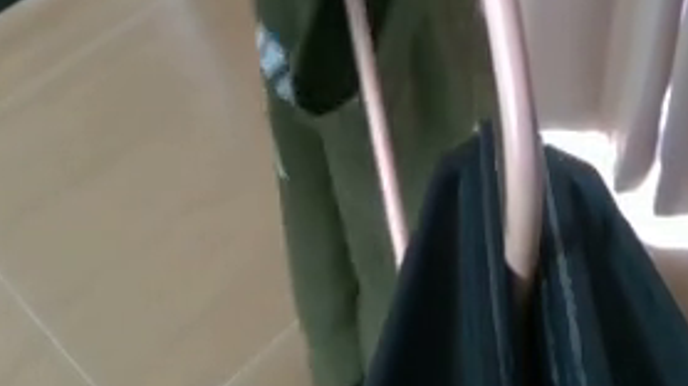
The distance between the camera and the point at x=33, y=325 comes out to 1.3 m.
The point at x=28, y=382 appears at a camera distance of 1.3 m.
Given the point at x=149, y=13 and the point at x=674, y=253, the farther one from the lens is the point at x=149, y=13.
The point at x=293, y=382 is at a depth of 1.2 m.
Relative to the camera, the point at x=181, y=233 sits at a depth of 1.4 m.
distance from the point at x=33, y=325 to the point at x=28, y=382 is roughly 0.1 m
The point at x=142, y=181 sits 1.4 m from the camera.
